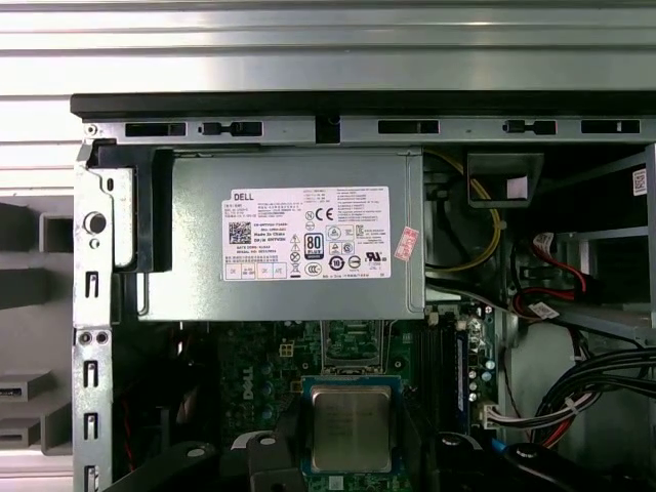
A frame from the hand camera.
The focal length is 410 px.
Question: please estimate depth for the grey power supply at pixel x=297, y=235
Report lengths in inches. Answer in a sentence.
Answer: The estimated depth of the grey power supply at pixel x=297, y=235 from the camera is 7.4 in.

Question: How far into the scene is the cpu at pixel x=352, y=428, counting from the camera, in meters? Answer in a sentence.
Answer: From where the picture was taken, the cpu at pixel x=352, y=428 is about 0.145 m away.

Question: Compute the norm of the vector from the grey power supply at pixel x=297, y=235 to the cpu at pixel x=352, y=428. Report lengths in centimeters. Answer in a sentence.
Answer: As the crow flies, the grey power supply at pixel x=297, y=235 to the cpu at pixel x=352, y=428 is 8.6 cm.

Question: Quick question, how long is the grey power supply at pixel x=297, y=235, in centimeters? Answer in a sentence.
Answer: The overall length of the grey power supply at pixel x=297, y=235 works out to 11.6 cm.

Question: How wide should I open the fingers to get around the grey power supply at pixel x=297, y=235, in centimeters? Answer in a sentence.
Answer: Edge to edge, the grey power supply at pixel x=297, y=235 spans 7.8 cm.

